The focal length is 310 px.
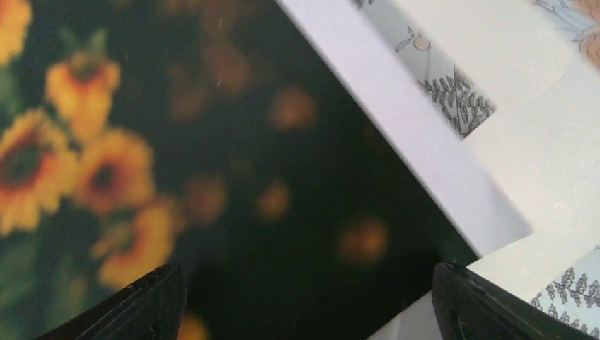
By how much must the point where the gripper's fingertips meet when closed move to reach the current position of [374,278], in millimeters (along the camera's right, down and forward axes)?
(23, 3, 9)

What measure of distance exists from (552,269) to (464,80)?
82 millimetres

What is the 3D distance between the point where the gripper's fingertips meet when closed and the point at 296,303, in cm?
1.3

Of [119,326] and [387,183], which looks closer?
[119,326]

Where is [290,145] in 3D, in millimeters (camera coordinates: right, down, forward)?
(-4, -10, 124)

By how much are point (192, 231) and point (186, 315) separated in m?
0.028

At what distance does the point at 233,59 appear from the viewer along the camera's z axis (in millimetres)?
140

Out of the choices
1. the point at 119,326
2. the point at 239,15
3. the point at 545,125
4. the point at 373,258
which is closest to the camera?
the point at 119,326

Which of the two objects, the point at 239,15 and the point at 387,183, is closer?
the point at 387,183

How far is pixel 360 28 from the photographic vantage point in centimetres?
14.7

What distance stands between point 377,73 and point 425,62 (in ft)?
0.082

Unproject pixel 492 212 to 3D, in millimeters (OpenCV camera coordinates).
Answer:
(71, 16, 112)

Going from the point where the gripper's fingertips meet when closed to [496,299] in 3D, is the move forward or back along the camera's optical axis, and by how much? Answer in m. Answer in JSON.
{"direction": "back", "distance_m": 0.030}

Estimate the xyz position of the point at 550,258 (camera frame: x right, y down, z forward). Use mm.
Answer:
(88, 32, 107)

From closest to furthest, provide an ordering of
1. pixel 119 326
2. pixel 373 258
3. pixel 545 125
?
pixel 119 326
pixel 373 258
pixel 545 125

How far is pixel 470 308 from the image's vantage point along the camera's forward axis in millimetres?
71

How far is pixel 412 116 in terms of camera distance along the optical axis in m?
0.128

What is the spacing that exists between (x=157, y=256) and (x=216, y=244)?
0.86 inches

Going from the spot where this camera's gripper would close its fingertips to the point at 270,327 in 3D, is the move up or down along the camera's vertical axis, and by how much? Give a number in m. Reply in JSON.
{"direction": "down", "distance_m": 0.017}

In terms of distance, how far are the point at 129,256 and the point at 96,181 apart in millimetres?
35

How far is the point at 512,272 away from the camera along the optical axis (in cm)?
10.5

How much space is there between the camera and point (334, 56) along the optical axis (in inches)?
5.52

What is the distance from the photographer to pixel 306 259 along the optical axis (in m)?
0.108

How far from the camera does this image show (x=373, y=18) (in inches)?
6.00

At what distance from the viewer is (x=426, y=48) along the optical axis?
0.473ft

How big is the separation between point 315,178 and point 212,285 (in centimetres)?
5.3
